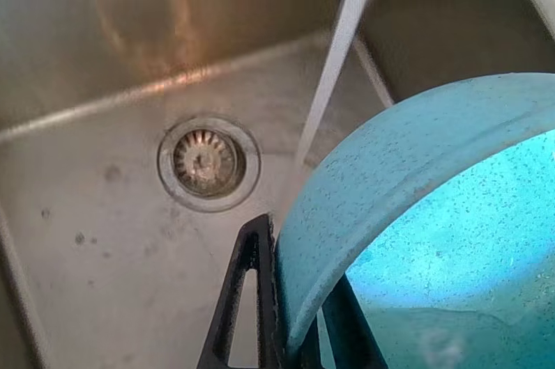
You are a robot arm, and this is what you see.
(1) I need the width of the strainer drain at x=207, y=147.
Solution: I'd put it at 115 mm.
